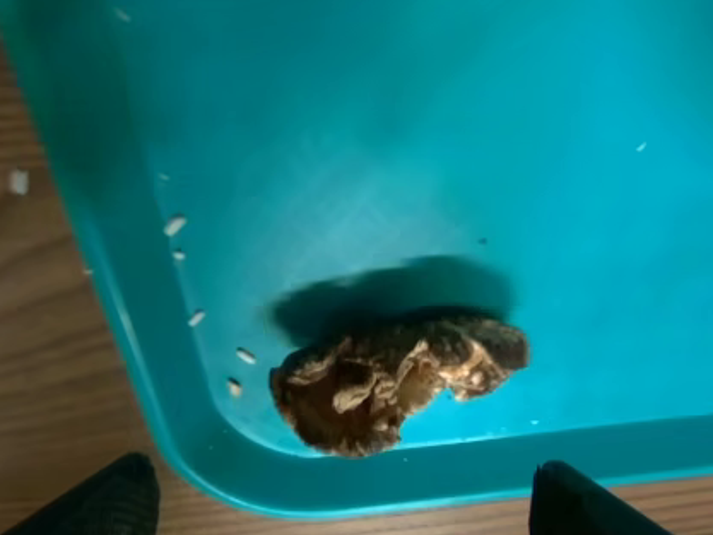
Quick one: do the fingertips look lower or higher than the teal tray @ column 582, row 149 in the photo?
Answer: lower
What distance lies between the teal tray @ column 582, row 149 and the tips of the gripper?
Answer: 10 cm
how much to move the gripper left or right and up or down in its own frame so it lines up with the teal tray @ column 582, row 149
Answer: 6 cm to the right / 4 cm up
